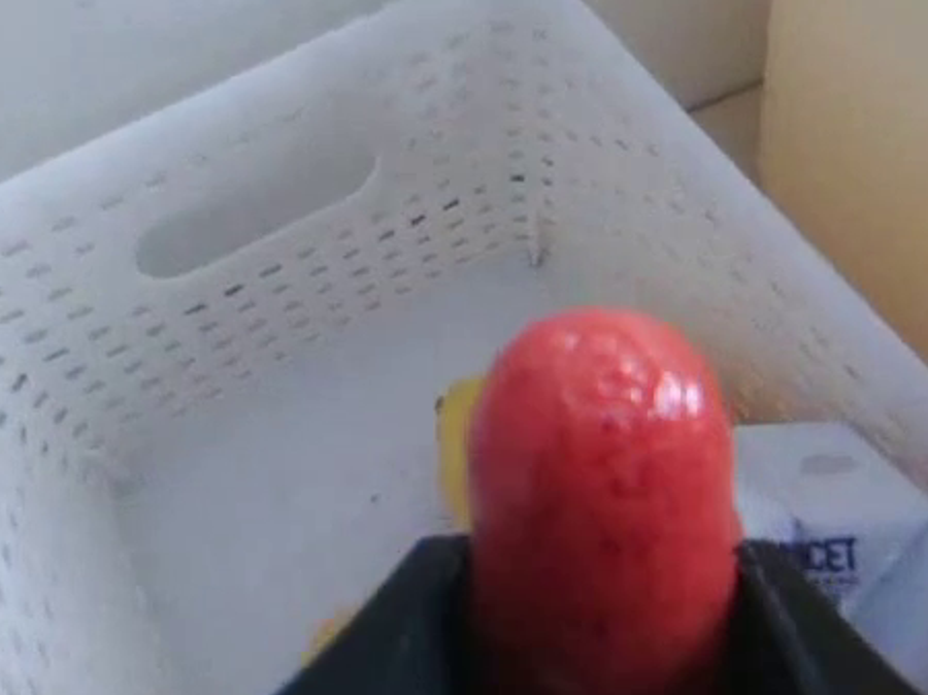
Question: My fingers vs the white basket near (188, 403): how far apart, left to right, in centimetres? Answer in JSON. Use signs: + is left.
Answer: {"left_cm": 9.9}

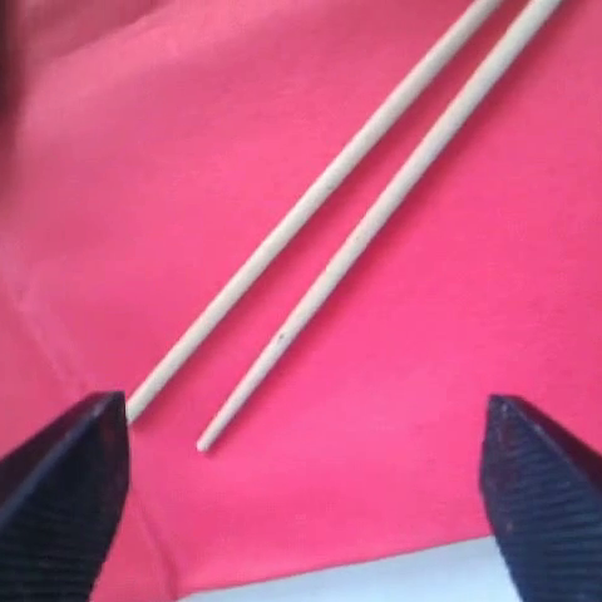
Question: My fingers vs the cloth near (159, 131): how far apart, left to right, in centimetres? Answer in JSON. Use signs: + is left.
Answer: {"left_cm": 5.1}

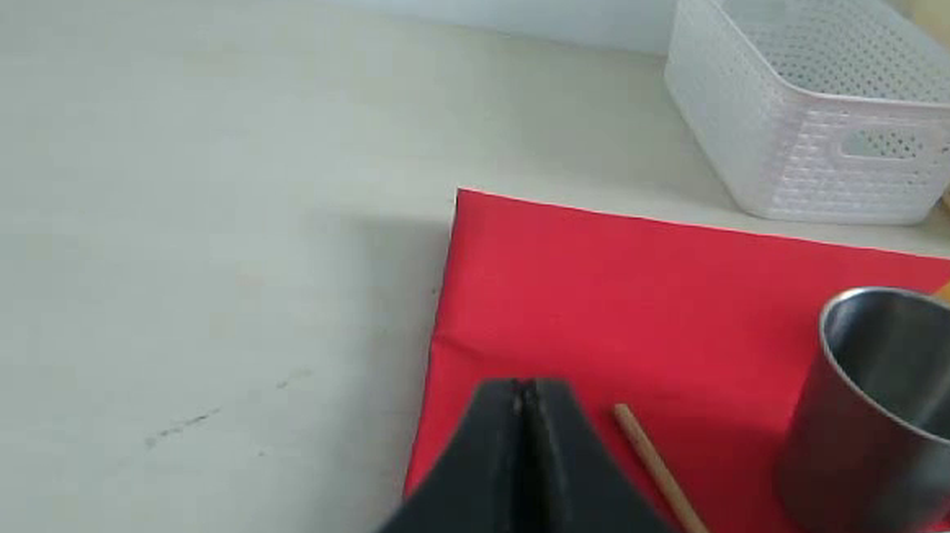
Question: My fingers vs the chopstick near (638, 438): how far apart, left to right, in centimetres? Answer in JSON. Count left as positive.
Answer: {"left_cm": -4.7}

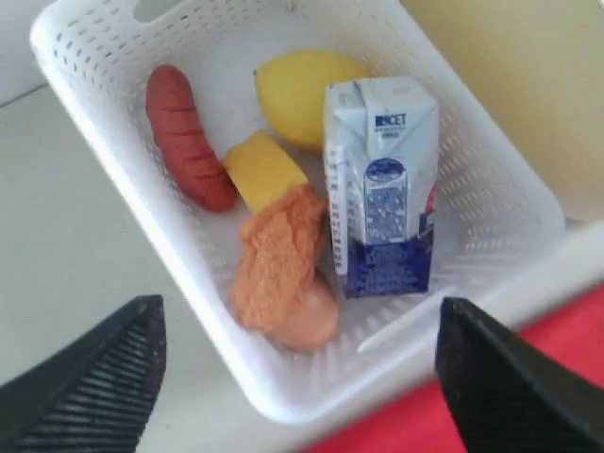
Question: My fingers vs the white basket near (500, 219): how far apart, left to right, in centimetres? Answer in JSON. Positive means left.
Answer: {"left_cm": -9.3}

